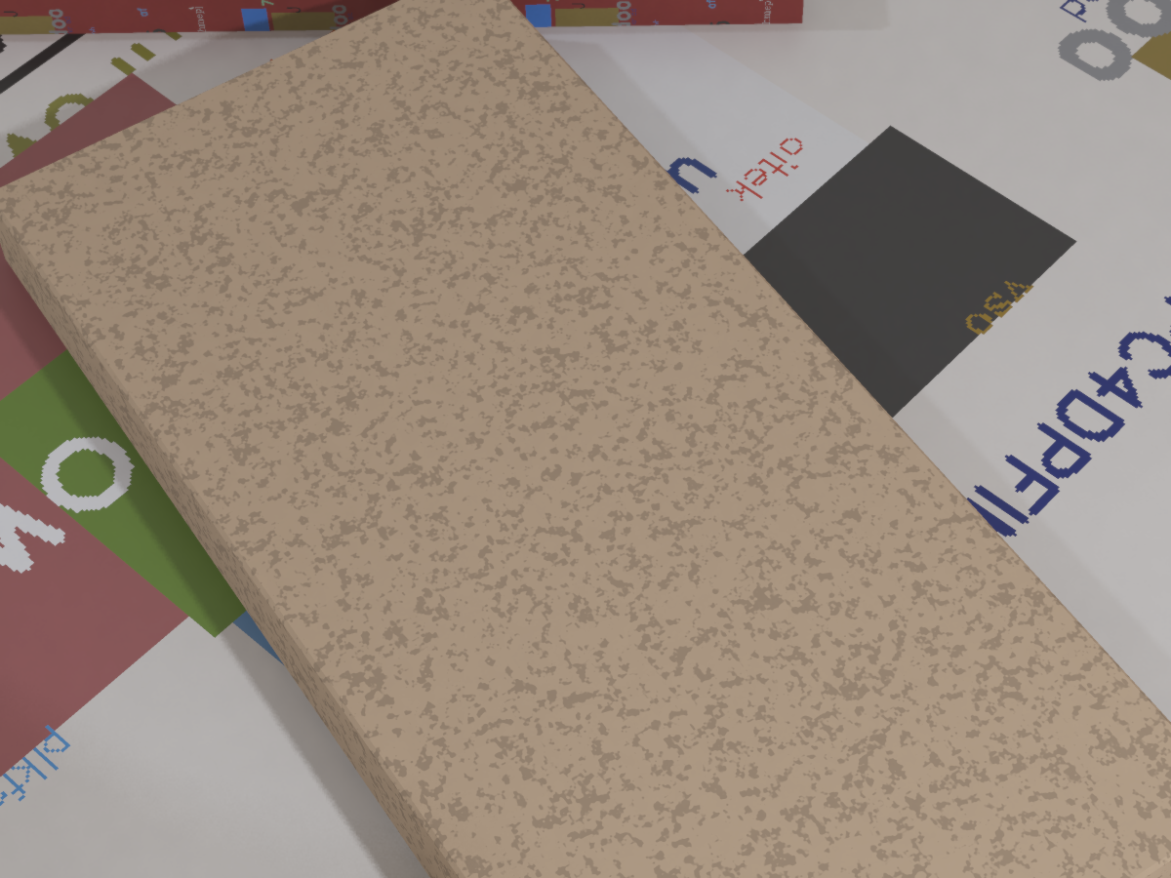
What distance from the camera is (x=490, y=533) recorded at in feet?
1.558

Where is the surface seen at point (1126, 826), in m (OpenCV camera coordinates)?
(0.092, 0.066, 0.436)

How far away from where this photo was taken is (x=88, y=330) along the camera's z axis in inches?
19.90

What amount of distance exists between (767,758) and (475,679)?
0.054 metres

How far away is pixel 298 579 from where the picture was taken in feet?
1.541

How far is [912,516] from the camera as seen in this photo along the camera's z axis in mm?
475

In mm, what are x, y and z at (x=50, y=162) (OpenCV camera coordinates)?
(-117, -60, 562)

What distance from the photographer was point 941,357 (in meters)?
0.524

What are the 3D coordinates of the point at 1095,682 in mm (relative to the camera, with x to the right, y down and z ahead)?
(90, 43, 453)

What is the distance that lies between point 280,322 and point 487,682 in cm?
9.3

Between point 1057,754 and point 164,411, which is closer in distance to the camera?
point 1057,754

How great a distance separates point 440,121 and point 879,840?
0.609 feet

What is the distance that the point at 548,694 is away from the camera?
17.89 inches

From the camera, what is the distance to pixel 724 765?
1.461 feet

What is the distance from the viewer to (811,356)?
497mm

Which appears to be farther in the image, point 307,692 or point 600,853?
point 307,692

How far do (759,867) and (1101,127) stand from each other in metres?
0.207

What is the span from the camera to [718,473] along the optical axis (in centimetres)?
48.2

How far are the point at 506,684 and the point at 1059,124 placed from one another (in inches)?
7.63

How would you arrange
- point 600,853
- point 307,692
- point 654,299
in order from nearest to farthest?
point 600,853 < point 307,692 < point 654,299

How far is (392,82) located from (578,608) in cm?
13.7

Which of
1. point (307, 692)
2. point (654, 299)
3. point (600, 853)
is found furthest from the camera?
point (654, 299)

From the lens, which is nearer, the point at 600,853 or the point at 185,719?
the point at 600,853
